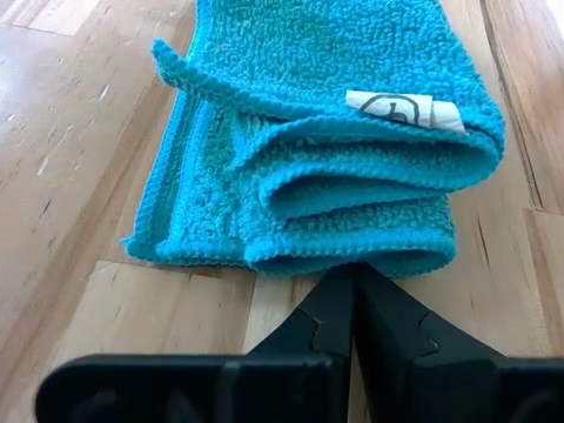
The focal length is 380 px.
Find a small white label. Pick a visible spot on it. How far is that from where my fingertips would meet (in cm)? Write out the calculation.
Where the fingertips would meet: at (359, 282), depth ≈ 11.0 cm
Small white label: at (402, 112), depth ≈ 8.3 cm
Forward = object depth − fingertip depth = 8.3 − 11.0 = -2.7 cm
Right of the fingertips ≈ 0.7 cm
Down from the fingertips ≈ -4.2 cm
Straight-line distance = √(forward² + right² + down²) = √((-2.7)² + 0.7² + (-4.2)²) = 5.0 cm
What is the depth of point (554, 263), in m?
0.128
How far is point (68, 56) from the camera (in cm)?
14.5
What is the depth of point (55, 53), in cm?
14.5
